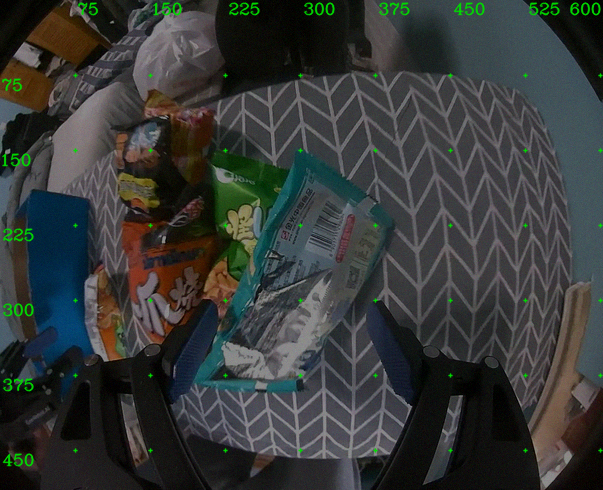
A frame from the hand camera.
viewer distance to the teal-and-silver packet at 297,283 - 11.8 cm
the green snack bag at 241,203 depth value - 13.8 cm
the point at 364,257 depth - 14.4 cm
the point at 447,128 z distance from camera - 15.4 cm
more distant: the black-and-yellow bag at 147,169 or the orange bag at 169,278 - The black-and-yellow bag
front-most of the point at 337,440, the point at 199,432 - The point at 337,440
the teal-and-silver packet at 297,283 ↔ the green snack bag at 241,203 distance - 5.9 cm
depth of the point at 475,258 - 14.9 cm
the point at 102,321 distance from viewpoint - 19.0 cm
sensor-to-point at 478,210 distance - 14.9 cm
